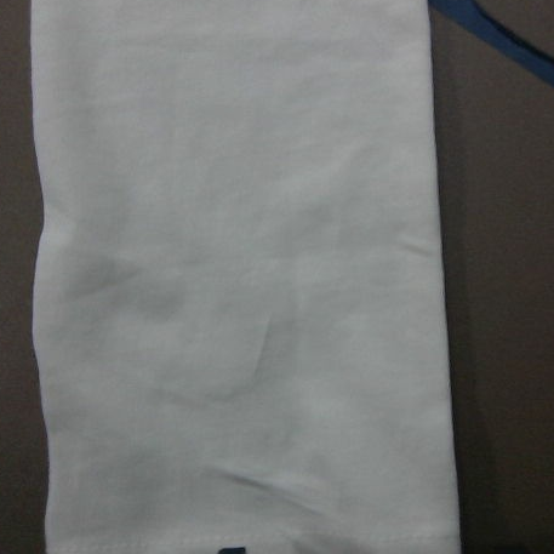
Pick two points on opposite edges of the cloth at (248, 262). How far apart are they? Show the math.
True size ≈ 12.1 cm
Edge pixels: (38, 264), (441, 261)
Apparent size = √((441 - 38)² + (264 - 261)²) = 403 px
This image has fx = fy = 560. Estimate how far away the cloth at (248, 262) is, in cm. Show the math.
Depth = focal length × true size / apparent size = 560 × 12.1 / 403 = 16.8 cm
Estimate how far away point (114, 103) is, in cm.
17.7
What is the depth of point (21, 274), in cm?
17.5
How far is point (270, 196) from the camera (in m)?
0.17
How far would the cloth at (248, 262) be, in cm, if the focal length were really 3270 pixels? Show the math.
Depth = focal length × true size / apparent size = 3270 × 12.1 / 403 = 98.2 cm
